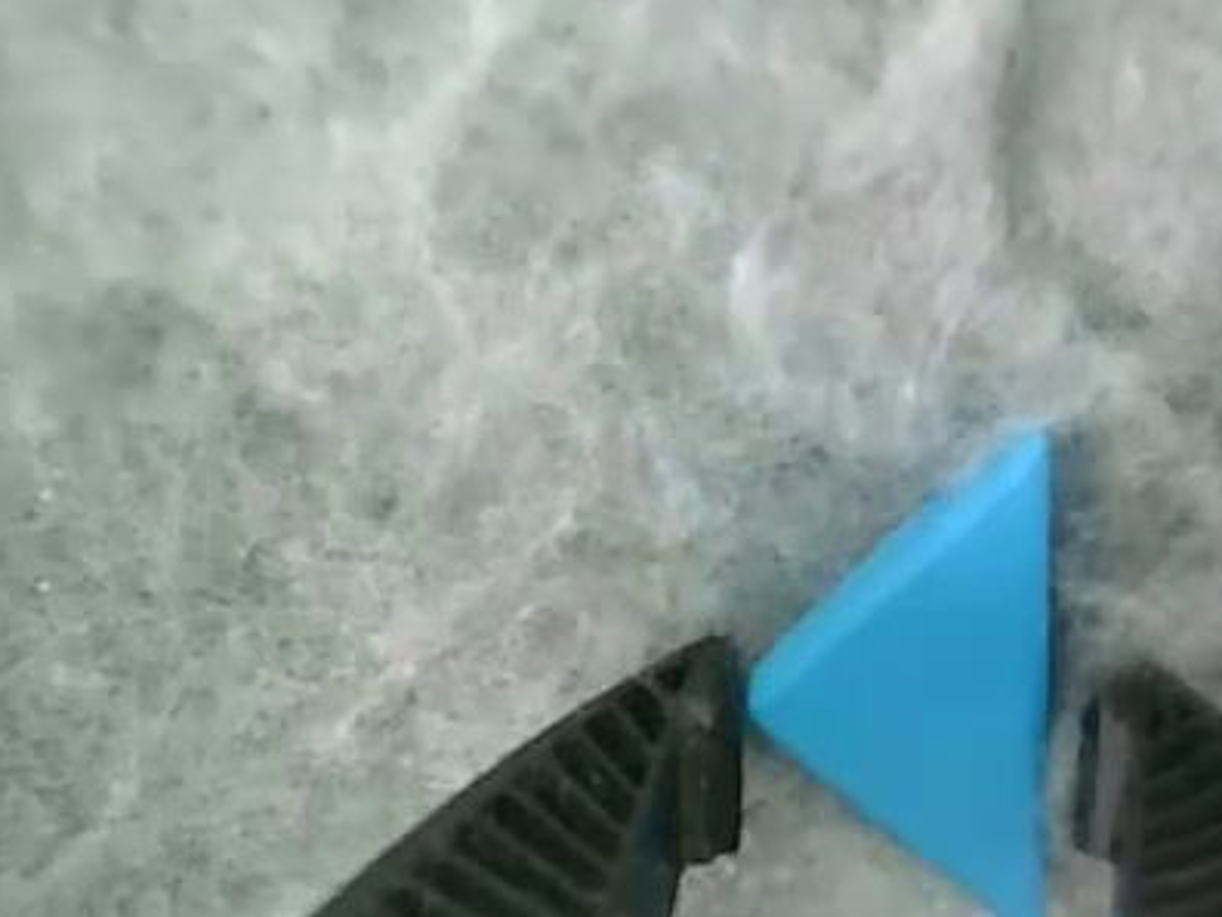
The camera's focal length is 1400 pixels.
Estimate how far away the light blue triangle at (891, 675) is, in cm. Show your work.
Actual size ≈ 2.5 cm
Edges: (755, 670), (1054, 683)
Size in the image = √((1054 - 755)² + (683 - 670)²) = 299 px
Distance from the camera = focal length × actual size / size in the image = 1400 × 2.5 / 299 = 11.7 cm
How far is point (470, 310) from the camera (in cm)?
11.1
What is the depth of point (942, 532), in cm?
11.1
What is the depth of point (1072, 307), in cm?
10.9
